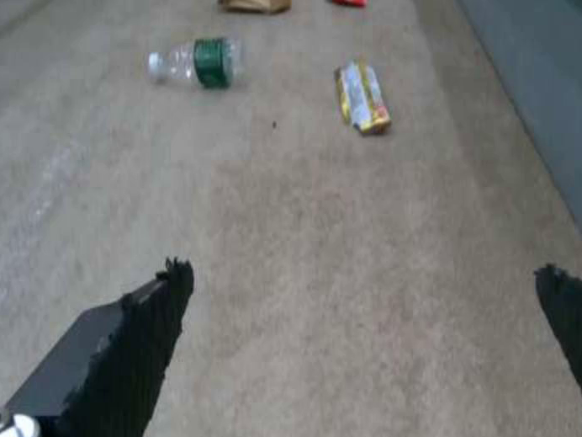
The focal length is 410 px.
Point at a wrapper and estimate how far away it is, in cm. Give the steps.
Pixel: (362, 98)
Edges: (340, 105), (381, 91)
Apparent span = √((381 - 340)² + (105 - 91)²) = 43 px
Actual span ≈ 7.2 cm
Depth = focal length × actual span / apparent span = 410 × 7.2 / 43 = 68.7 cm
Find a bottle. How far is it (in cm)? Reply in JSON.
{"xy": [196, 63], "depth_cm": 73.6}
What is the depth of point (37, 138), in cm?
65.8
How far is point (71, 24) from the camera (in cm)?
96.4
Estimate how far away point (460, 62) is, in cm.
86.3
